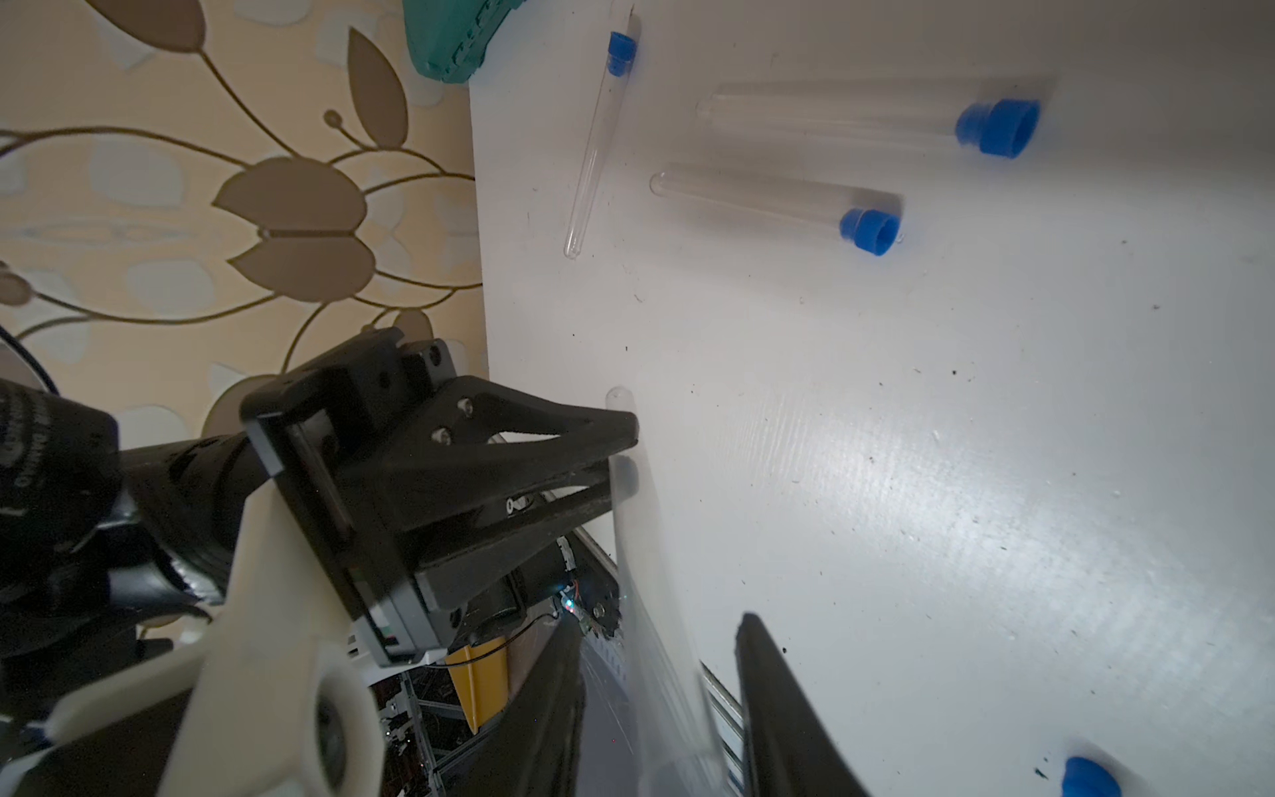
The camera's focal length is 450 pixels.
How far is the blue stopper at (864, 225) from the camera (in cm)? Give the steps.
True size ≈ 2.3 cm
Edge pixels: (843, 216), (895, 240)
Size in pixels = sqrt((895 - 843)^2 + (240 - 216)^2) = 57 px
Depth = focal length * true size / size in pixels = 450 * 2.3 / 57 = 18.2 cm
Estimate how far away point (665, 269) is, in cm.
29.7
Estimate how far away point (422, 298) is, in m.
0.61
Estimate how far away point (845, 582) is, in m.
0.24
